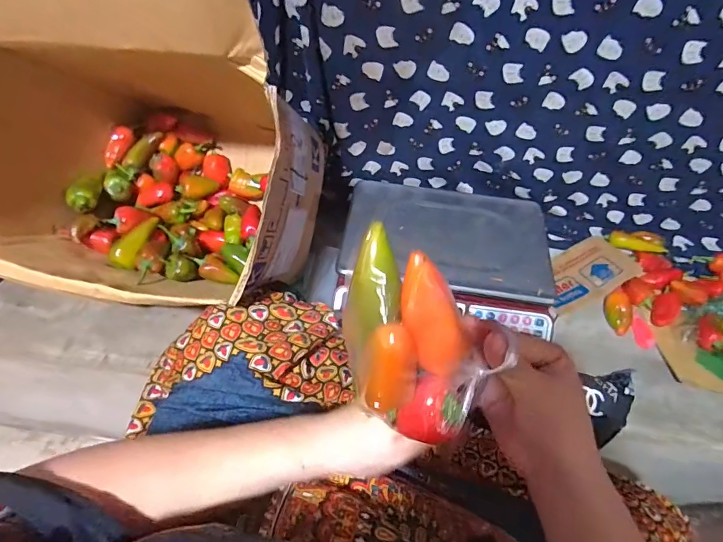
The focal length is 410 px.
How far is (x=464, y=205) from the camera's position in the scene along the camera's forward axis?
817 mm

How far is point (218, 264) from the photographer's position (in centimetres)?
65.3

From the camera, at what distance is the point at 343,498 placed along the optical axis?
0.32m

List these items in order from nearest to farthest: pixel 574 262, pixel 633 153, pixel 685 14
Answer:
1. pixel 685 14
2. pixel 633 153
3. pixel 574 262

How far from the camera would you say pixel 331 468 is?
319 mm

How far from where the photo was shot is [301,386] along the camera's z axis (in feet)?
1.49

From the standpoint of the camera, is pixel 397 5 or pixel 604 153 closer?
pixel 397 5

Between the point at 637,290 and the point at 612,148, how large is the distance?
260mm

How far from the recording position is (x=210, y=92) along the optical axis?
0.67 m

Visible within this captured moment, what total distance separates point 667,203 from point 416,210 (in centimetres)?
47.1

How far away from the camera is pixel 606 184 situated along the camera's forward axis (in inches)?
29.79

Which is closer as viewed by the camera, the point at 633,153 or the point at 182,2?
the point at 182,2

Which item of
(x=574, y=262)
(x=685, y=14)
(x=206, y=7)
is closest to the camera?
(x=206, y=7)

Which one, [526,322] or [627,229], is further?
[627,229]

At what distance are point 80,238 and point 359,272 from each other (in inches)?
22.96

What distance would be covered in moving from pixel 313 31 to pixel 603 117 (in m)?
0.47

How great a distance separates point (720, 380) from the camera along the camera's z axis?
657 mm

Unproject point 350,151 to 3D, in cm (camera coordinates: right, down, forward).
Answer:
(-1.9, -21.0, 72.8)

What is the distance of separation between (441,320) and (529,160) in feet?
1.94

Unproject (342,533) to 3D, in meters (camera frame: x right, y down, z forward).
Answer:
(-0.014, 0.190, 0.296)

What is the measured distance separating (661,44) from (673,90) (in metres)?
0.08

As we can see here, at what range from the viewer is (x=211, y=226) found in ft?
2.23

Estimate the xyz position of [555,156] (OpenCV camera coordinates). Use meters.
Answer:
(0.340, -0.201, 0.721)
